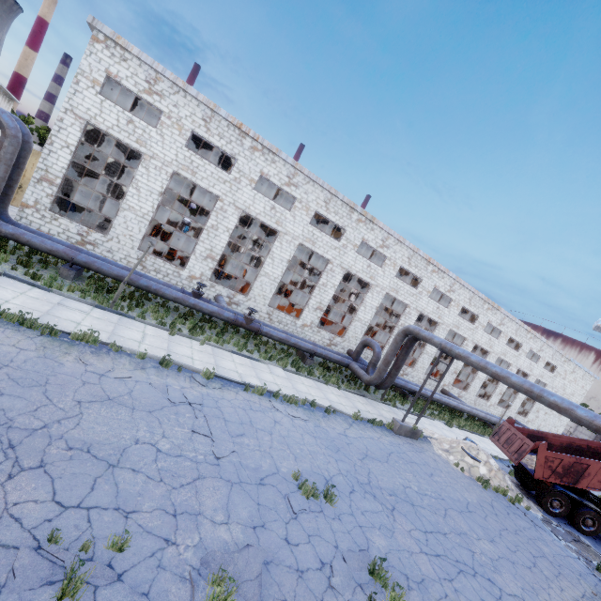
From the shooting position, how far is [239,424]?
9.30 meters

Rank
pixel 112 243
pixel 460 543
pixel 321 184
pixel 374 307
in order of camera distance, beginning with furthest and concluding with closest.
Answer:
pixel 374 307, pixel 321 184, pixel 112 243, pixel 460 543

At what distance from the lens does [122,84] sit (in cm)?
1572

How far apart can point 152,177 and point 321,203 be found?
35.3 feet

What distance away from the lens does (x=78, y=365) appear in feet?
26.9

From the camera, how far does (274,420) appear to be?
1062cm

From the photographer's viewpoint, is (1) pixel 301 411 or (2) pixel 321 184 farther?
(2) pixel 321 184

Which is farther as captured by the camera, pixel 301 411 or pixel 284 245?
pixel 284 245

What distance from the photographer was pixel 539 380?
3788 centimetres

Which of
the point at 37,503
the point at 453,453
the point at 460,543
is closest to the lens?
the point at 37,503

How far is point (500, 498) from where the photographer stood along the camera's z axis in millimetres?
14008

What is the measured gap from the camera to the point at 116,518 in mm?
4992

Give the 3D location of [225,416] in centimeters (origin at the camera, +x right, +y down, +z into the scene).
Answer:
(-233, 361, 936)

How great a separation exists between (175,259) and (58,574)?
19697 millimetres

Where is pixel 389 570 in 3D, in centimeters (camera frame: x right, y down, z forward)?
(196, 597, 665)

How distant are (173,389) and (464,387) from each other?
34181 mm

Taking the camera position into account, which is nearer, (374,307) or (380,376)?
(380,376)

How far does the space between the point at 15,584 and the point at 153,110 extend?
30.1 meters

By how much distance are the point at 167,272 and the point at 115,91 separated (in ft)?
41.9

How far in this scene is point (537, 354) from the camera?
36.1 metres

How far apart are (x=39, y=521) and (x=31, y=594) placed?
0.99 m

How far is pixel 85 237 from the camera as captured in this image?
16.9m

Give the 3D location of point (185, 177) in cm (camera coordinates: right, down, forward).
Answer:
(-688, -733, 1797)
